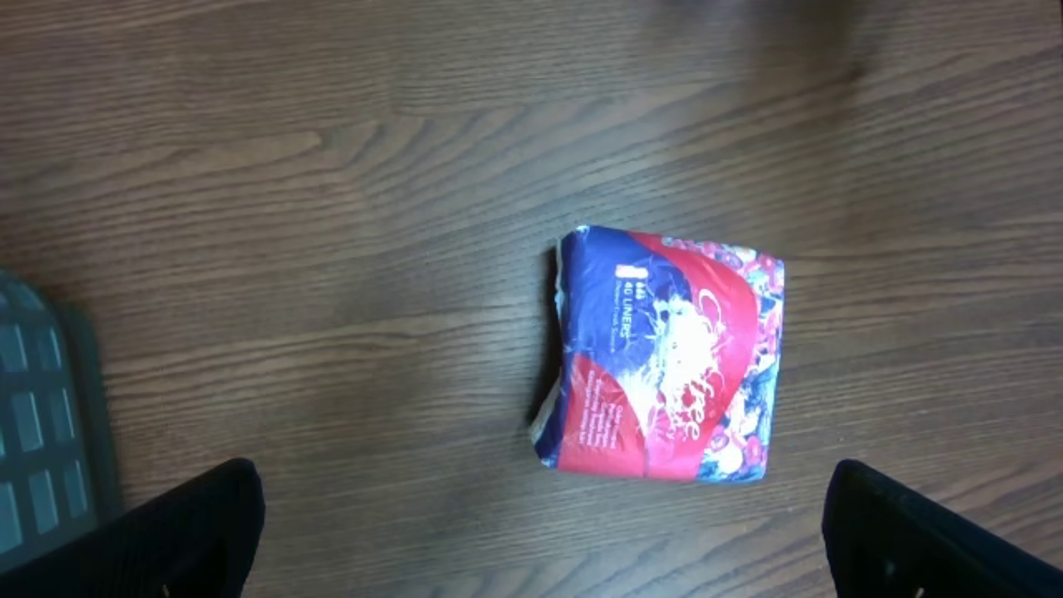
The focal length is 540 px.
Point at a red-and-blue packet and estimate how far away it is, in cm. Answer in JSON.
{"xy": [658, 406], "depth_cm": 27.9}
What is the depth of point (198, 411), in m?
0.320
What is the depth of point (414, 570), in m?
0.324
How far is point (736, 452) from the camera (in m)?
0.287
